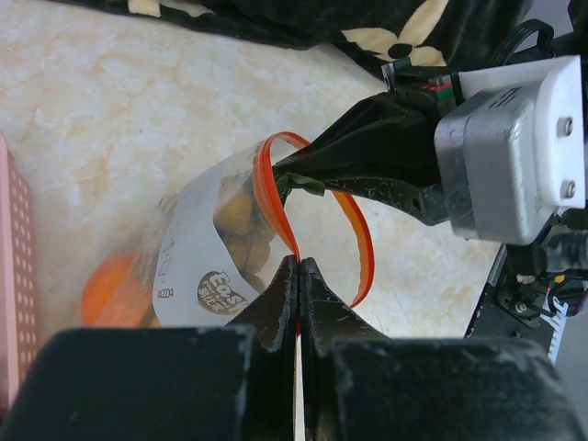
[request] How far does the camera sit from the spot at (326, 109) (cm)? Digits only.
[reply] 49.2
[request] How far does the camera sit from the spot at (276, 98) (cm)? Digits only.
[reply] 47.2
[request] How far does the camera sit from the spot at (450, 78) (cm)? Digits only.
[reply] 14.8
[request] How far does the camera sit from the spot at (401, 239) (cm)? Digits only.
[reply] 46.3
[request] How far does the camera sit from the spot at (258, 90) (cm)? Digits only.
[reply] 46.8
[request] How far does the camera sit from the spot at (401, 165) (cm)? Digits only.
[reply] 16.6
